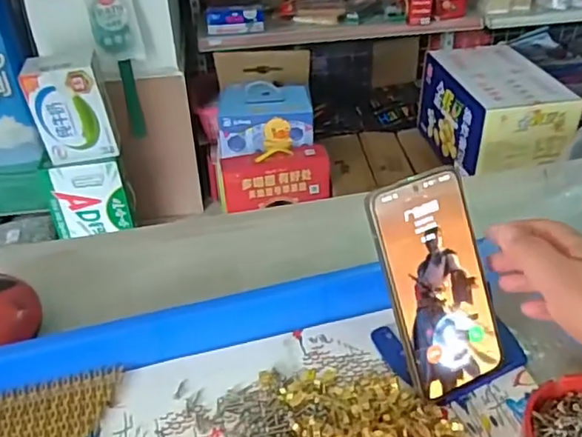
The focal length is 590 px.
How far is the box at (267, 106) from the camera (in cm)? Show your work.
Edges: (217, 119), (313, 119)
Real size across the line of sight: about 27.5 cm
Size in the image = 313 - 217 = 96 px
Depth = focal length * real size / size in the image = 590 * 27.5 / 96 = 169.0 cm
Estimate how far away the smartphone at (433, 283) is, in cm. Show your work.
Edges: (408, 177), (464, 385)
Real size across the line of sight: about 15.3 cm
Size in the image = sqrt((464 - 408)^2 + (385 - 177)^2) = 215 px
Depth = focal length * real size / size in the image = 590 * 15.3 / 215 = 42.0 cm
